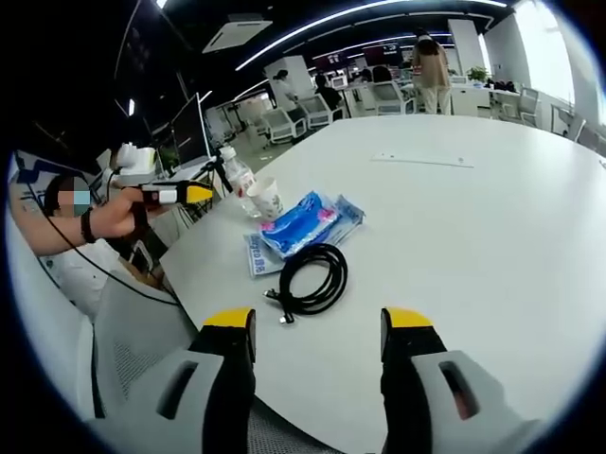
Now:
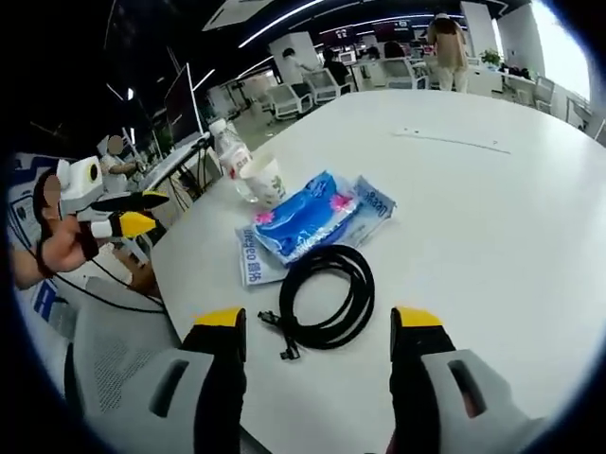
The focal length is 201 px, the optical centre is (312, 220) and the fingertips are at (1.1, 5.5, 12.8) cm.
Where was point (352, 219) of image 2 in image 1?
[333, 227]
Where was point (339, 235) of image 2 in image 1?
[323, 238]
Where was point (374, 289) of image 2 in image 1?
[347, 270]
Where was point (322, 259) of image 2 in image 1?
[310, 254]
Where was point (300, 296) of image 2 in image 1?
[294, 280]
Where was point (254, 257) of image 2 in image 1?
[259, 255]
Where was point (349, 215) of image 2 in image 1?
[331, 223]
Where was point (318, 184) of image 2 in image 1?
[308, 201]
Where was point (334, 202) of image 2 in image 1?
[320, 215]
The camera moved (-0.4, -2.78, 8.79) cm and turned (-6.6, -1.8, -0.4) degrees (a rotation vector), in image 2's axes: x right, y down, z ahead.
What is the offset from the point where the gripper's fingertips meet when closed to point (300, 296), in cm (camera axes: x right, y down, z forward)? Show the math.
Match in image 1: (294, 280)
Lens distortion: small
Without the rotation = (294, 280) rotated by (6.6, 1.8, 0.4) degrees = (300, 255)
Shift in y = 255 - 296 = -41 px
Pixels from centre = 255 - 220 = 35 px
Depth = (focal length * move down - pixels from centre * move ahead) / shift = (201 * (-2.78) - 35 * 8.79) / (-41) = (-558.78 - 307.65) / (-41) = -866.43 / (-41) = 21.1 cm
Right of the camera ~ -1.3 cm
Down from the camera ~ 8.5 cm
From the fingertips = (right, down, depth) - fingertips = (-1.3, 8.5, 21.1) - (1.1, 5.5, 12.8) = (-2.4, 3.0, 8.3) cm
Between the fingers? no
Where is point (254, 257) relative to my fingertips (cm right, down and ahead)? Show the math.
Match in image 1: (259, 255)
Lens distortion: small
Without the rotation = (259, 255) rotated by (6.6, 1.8, 0.4) degrees = (266, 231)
Shift in y = 231 - 257 = -26 px
Pixels from centre = 231 - 220 = 11 px
Depth = (focal length * move down - pixels from centre * move ahead) / shift = (201 * (-2.78) - 11 * 8.79) / (-26) = (-558.78 - 96.69) / (-26) = -655.47 / (-26) = 25.2 cm
Right of the camera ~ -7.6 cm
Down from the camera ~ 4.9 cm
From the fingertips = (right, down, depth) - fingertips = (-7.6, 4.9, 25.2) - (1.1, 5.5, 12.8) = (-8.7, -0.6, 12.4) cm
Between the fingers? no
